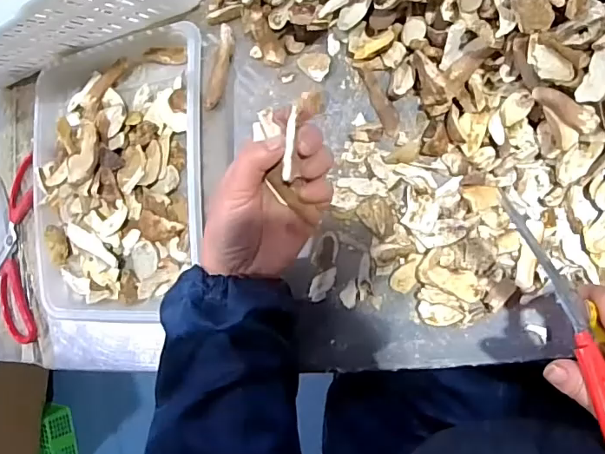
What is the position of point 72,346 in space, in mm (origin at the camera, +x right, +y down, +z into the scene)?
(-259, 127, 546)

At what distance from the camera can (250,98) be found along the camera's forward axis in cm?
45.4

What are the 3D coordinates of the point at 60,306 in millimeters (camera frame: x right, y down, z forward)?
(-255, 78, 516)

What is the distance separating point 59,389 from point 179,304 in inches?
57.82

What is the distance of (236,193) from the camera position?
0.342 m

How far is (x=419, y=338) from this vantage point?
409 mm

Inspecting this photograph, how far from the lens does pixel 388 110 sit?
409mm

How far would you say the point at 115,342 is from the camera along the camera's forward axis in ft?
1.742

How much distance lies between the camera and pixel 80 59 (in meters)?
0.494

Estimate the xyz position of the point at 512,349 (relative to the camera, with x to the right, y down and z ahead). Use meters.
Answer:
(0.161, 0.095, 0.383)

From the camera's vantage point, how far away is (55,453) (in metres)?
1.508

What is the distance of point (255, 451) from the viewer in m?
0.358

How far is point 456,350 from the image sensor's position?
398 millimetres
